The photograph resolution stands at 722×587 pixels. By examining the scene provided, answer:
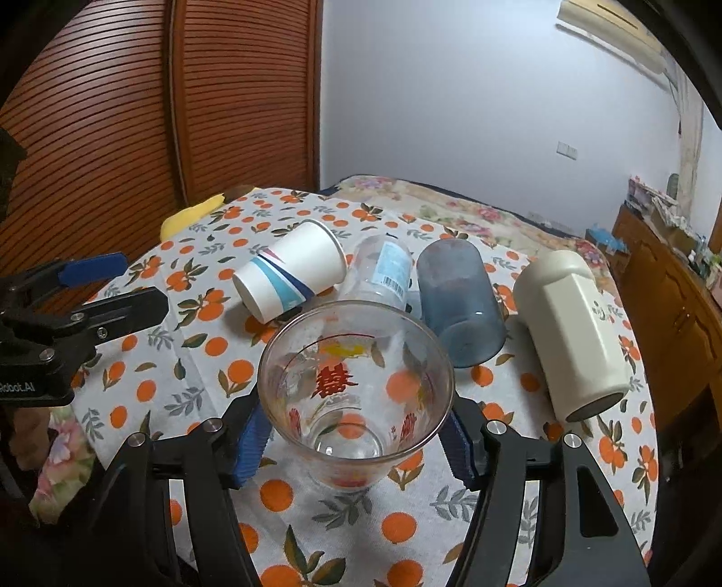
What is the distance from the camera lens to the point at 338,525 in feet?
0.404

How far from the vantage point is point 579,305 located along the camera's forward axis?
166mm

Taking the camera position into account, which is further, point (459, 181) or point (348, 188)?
point (459, 181)

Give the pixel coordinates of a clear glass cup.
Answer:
(354, 389)

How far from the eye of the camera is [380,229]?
14.96 inches

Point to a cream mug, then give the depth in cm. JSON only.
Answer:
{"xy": [571, 325], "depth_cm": 16.4}

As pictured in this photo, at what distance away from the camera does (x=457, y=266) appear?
0.705ft

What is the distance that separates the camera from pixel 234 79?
2.140ft

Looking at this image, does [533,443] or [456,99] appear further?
[456,99]

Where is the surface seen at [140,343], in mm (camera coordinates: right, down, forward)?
(-206, 42, 208)

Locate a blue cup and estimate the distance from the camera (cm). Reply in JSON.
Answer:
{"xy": [458, 302], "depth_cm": 18.9}

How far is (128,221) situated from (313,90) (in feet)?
3.235

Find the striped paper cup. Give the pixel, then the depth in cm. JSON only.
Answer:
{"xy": [291, 271], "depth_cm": 21.9}

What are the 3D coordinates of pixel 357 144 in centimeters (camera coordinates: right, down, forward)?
(3.5, -131.0, 208.3)

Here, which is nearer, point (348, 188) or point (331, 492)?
point (331, 492)

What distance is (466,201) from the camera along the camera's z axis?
128.0cm

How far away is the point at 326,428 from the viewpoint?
0.491ft

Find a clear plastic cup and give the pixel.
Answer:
(384,271)

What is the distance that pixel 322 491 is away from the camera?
140 millimetres

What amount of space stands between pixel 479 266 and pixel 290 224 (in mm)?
268

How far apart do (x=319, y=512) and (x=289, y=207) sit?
418 mm

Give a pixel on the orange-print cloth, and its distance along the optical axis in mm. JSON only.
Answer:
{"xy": [199, 389], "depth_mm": 184}

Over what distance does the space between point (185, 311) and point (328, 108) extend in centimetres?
237.7
